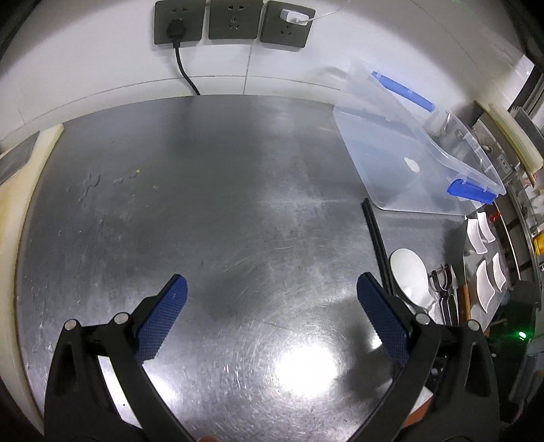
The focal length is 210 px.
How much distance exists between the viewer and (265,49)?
28.8 centimetres

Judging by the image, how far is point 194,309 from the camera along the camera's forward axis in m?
0.168

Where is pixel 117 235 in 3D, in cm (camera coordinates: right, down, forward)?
(-16.6, 1.6, 18.2)

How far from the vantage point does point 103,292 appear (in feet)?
0.491

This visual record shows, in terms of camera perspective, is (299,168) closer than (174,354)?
No

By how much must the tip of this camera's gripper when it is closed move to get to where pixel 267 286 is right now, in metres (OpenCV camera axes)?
(-0.003, 0.028, 0.064)

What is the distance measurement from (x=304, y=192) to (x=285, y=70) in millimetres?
271

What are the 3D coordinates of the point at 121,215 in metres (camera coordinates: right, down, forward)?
(-0.169, -0.007, 0.194)

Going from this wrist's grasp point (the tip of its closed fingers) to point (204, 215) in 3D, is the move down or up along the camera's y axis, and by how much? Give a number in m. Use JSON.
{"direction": "up", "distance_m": 0.041}

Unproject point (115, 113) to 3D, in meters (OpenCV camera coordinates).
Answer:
(-0.301, -0.208, 0.279)

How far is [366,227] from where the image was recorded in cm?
25.9

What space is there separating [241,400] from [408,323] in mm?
161

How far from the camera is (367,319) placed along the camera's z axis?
19.6 centimetres

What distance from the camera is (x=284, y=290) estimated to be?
196mm

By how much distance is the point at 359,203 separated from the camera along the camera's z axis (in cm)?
27.8

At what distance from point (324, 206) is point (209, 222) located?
0.464ft

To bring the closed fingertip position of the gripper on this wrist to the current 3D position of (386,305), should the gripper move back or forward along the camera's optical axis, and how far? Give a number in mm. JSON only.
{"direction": "back", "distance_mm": 54}

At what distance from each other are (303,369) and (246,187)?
0.688 feet

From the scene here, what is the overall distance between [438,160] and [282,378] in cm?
27.1

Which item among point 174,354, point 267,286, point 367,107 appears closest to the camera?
point 174,354

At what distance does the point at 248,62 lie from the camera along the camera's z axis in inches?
12.16

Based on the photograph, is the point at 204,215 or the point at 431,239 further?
the point at 431,239

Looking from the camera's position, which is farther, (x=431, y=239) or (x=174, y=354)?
(x=431, y=239)

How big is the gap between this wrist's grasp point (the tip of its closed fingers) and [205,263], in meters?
0.089

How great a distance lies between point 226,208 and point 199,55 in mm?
298

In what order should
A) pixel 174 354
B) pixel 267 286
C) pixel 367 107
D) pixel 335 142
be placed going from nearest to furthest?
pixel 174 354, pixel 267 286, pixel 367 107, pixel 335 142

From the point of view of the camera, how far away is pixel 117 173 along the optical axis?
0.717 ft
